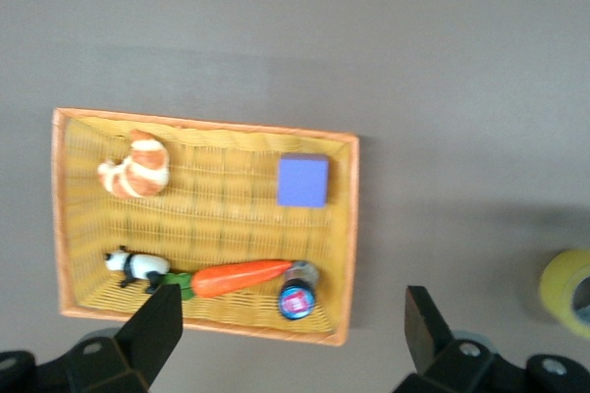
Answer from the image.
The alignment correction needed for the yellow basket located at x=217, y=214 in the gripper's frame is 13.5 cm to the left and 4.5 cm down.
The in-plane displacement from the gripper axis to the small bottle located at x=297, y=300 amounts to 1.4 cm to the left and 13.3 cm down.
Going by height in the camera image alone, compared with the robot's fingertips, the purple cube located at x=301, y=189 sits higher.
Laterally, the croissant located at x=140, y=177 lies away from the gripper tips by 22.3 cm to the left.
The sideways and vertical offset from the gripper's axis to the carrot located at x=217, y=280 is 13.0 cm to the left and 13.2 cm down.
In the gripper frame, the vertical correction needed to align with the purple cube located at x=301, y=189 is 0.4 cm up.
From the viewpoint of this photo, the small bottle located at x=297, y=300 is 47.2 cm away.
